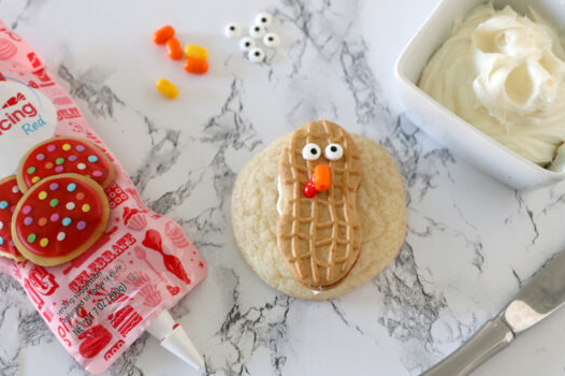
[request] Would the icing tube nozzle at pixel (175, 340) make it through a 0.84 in-wide passage?
[reply] Yes
[request] In the real world, how long is the icing tube nozzle at pixel (175, 340), in inches?
[reply] 1.1
[request] Width across the sugar cookie at pixel (370, 213), please. Report lengths in inches.
[reply] 2.8
